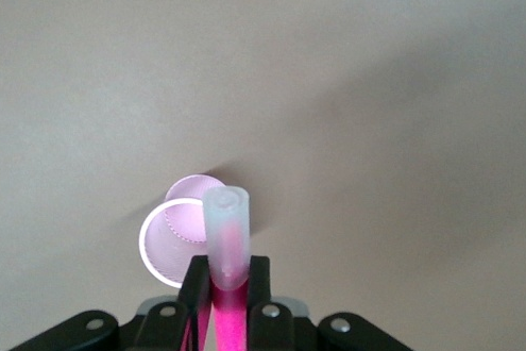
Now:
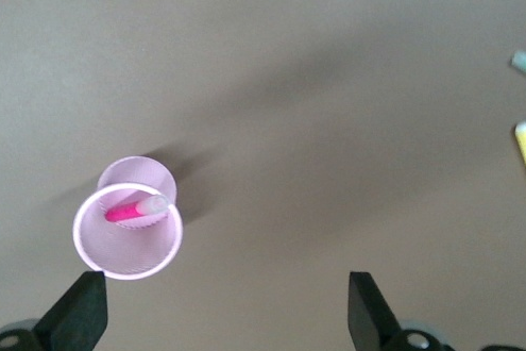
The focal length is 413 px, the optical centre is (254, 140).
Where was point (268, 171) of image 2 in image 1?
[323, 184]
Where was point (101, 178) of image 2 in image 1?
[167, 194]
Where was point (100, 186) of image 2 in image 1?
[164, 201]
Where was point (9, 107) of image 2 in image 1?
[87, 135]
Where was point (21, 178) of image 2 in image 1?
[99, 197]
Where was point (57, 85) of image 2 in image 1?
[126, 113]
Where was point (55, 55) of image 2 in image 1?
[123, 87]
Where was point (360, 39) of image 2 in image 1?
[409, 47]
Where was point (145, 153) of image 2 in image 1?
[204, 171]
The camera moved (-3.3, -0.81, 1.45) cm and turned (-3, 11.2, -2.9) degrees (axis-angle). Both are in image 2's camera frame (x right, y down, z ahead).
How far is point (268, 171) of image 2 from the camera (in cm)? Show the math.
Same point in image 1: (323, 184)
Lens distortion: small
Corrected for the turn = (323, 184) rotated by (3, -11.2, 2.9) degrees = (240, 163)
Parallax in x = 240 - 268 = -28 px
Pixels from centre = 240 - 254 = -14 px
Depth = (focal length * move right - pixels from centre * move ahead) / parallax = (413 * (-3.3) - (-14) * 1.45) / (-28) = (-1362.9 - (-20.3)) / (-28) = -1342.6 / (-28) = 47.9 cm
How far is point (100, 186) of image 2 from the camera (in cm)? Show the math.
Same point in image 1: (164, 201)
Lens distortion: small
Corrected for the turn = (164, 201) rotated by (3, -11.2, 2.9) degrees = (73, 175)
Parallax in x = 73 - 100 = -27 px
Pixels from centre = 73 - 254 = -181 px
Depth = (focal length * move right - pixels from centre * move ahead) / parallax = (413 * (-3.3) - (-181) * 1.45) / (-27) = (-1362.9 - (-262.45)) / (-27) = -1100.45 / (-27) = 40.8 cm
